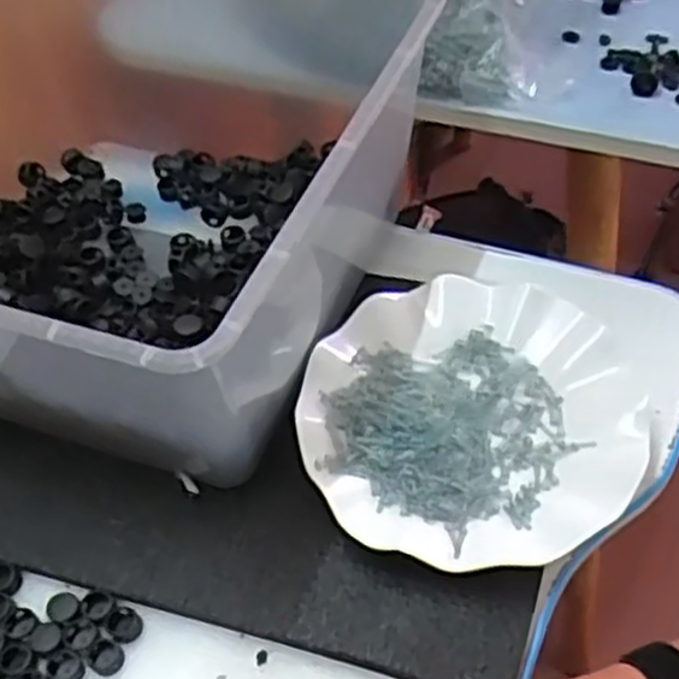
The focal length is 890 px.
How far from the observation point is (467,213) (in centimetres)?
167.6

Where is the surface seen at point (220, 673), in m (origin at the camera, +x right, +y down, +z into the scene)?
(-0.059, 0.165, 0.423)

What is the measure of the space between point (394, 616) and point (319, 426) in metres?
0.111

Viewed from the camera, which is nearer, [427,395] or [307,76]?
[427,395]

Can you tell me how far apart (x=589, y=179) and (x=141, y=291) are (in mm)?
337

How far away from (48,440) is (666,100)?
427 mm

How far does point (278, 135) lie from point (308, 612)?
14.28 inches

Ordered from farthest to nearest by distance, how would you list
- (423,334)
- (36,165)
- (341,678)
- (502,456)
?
(36,165) → (423,334) → (502,456) → (341,678)

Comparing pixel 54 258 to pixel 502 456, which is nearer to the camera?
pixel 502 456

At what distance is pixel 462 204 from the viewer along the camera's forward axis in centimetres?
167.0

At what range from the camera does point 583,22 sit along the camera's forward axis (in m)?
0.654

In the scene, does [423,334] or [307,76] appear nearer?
[423,334]

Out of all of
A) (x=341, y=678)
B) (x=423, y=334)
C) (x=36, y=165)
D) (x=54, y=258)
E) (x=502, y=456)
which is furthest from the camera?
(x=36, y=165)

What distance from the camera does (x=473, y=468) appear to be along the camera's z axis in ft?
1.540

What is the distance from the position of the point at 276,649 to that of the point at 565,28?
0.464 metres

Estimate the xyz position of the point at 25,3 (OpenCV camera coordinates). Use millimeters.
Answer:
(-203, -213, 628)

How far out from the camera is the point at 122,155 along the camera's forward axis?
689mm

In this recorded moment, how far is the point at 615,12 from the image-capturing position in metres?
0.660

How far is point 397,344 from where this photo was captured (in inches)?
20.50

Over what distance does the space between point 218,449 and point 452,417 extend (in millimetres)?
129

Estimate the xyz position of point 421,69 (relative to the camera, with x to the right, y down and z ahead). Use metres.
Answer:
(0.053, -0.166, 0.593)

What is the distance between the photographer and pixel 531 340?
52.2 centimetres

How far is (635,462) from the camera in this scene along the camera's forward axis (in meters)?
0.449
